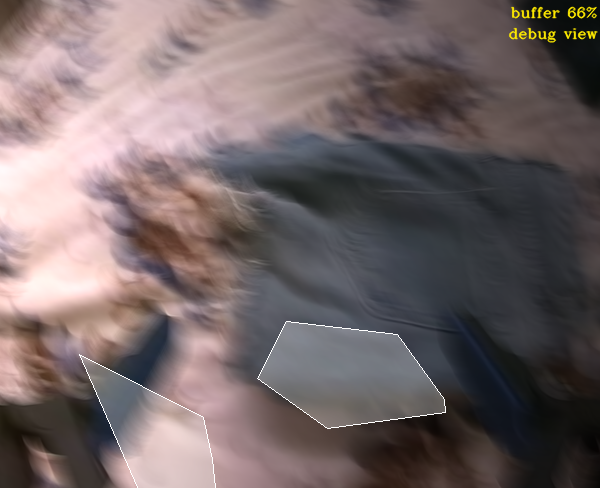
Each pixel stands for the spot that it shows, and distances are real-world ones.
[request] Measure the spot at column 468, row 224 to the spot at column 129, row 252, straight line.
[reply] 12.7in
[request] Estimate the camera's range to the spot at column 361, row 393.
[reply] 8.5in
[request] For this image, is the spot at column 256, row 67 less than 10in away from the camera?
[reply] nope
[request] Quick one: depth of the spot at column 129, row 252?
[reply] 12.6in
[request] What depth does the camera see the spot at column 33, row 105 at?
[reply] 15.8in
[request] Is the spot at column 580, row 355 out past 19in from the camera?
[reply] nope
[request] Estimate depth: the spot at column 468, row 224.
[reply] 10.6in
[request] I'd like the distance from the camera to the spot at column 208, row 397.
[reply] 10.9in
